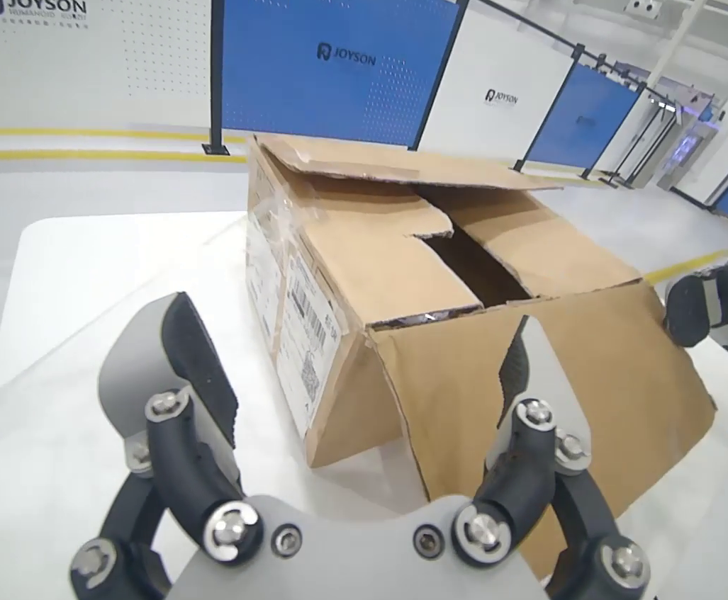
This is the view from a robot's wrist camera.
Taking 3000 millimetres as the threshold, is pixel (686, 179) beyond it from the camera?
yes
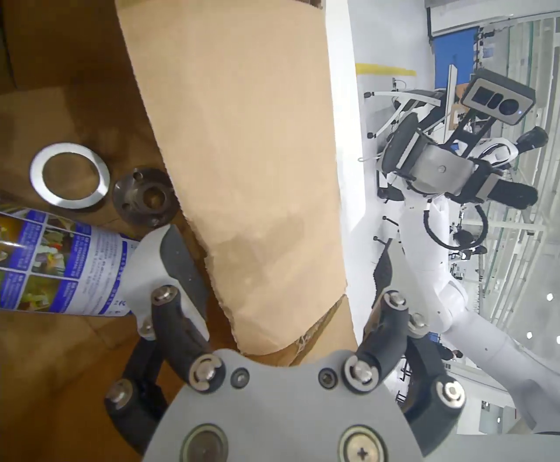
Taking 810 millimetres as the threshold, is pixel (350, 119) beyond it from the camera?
no
